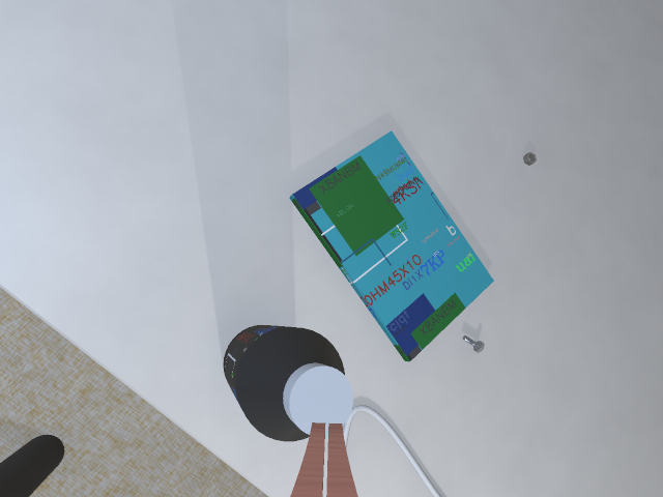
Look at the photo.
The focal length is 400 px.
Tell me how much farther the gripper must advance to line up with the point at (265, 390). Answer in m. 0.065 metres.
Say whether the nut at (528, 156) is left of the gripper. no
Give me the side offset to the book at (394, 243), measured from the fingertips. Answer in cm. Should be 6.1 centimetres to the right.
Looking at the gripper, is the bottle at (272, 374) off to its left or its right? My answer: left.
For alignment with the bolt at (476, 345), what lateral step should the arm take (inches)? It's 5.7 inches to the right.
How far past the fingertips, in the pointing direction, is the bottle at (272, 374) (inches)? Still 2.6 inches.
